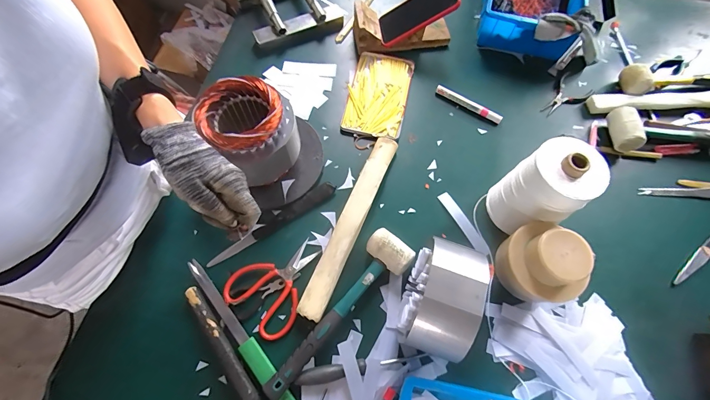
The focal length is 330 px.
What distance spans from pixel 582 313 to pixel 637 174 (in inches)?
11.82

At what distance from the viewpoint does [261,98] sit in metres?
0.510

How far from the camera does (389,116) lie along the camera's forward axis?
63.8cm

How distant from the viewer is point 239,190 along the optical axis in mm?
336

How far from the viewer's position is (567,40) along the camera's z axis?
25.32 inches

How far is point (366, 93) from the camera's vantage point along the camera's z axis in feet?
2.128

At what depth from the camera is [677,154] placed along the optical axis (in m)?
0.640

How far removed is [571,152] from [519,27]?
350mm

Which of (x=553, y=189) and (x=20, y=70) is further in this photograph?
(x=553, y=189)

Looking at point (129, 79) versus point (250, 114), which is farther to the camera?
point (250, 114)

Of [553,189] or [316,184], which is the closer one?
[553,189]

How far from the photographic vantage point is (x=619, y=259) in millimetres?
550

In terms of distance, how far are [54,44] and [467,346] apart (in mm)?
487

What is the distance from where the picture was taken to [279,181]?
1.891 feet

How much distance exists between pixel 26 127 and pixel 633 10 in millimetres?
1166

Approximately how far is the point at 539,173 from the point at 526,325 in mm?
238

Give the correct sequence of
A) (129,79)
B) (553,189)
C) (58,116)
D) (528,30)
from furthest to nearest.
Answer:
(528,30) > (553,189) > (129,79) > (58,116)

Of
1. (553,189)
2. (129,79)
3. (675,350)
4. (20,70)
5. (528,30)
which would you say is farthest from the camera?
(528,30)

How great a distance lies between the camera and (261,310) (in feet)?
1.678

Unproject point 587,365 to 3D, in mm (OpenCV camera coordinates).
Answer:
(345, 245, 488)

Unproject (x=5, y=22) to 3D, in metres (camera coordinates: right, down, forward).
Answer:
(-0.207, -0.105, 0.196)

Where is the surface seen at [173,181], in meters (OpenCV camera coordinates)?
(-0.176, -0.018, 0.321)
